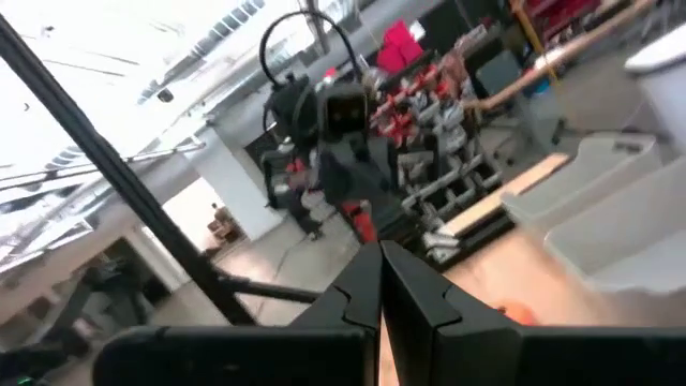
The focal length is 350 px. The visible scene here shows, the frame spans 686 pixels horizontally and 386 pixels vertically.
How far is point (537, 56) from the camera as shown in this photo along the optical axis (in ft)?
6.902

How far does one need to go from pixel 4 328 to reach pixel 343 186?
5.807m

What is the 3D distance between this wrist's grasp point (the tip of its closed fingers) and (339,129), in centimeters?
26.7

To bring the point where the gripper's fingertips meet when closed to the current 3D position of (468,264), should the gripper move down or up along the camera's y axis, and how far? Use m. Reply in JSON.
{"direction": "down", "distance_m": 0.107}

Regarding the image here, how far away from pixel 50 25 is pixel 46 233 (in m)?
2.854

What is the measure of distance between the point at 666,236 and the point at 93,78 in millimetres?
4493

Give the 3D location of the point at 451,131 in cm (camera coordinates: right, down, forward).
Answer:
(67.2, -40.3, 216.6)

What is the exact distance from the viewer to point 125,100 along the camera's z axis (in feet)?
12.776

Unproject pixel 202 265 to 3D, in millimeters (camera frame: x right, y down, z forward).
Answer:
(-270, 132, 656)

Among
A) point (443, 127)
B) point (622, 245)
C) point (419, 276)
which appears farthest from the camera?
point (443, 127)

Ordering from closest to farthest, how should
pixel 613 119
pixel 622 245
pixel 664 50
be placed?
pixel 622 245, pixel 664 50, pixel 613 119

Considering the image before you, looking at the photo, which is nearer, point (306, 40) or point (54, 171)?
point (54, 171)

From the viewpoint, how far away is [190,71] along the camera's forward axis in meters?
4.203

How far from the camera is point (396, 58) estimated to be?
219.4cm

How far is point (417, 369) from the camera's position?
68mm

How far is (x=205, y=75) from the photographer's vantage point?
4.324 meters

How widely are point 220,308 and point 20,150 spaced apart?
418.9cm

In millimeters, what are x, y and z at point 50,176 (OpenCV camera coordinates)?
(-3274, -216, 3823)

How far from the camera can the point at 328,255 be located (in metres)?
3.756

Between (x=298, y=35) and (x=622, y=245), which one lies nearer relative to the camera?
(x=622, y=245)

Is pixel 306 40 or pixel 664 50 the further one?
pixel 306 40

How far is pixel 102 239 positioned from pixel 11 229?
0.954 m

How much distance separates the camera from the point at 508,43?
2.029m

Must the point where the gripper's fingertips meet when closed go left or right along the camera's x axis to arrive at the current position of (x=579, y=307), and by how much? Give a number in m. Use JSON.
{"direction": "right", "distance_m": 0.274}

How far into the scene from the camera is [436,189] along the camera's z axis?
223.5cm

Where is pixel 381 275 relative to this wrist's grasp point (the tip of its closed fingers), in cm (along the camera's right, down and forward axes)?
(-0.2, 0.0, -2.9)

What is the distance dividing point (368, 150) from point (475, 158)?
2.030m
